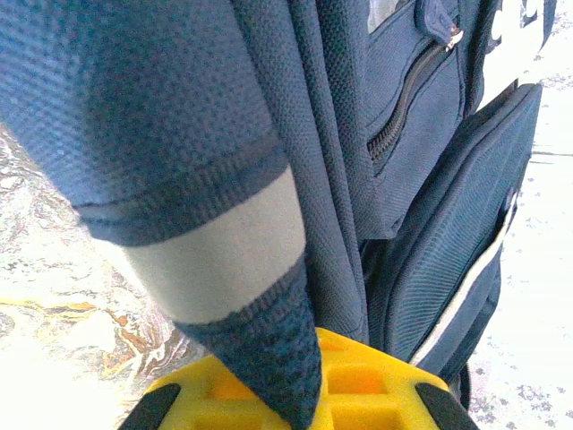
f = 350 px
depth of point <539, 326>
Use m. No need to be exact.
0.59 m or so.
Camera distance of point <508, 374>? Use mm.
I'd estimate 591 mm.
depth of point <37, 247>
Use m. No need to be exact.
Maybe 0.13 m.
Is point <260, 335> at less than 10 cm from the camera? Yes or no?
yes
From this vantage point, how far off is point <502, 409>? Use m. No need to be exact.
Looks like 0.58 m.
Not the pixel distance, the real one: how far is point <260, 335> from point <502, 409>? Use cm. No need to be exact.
They're about 70 cm apart.
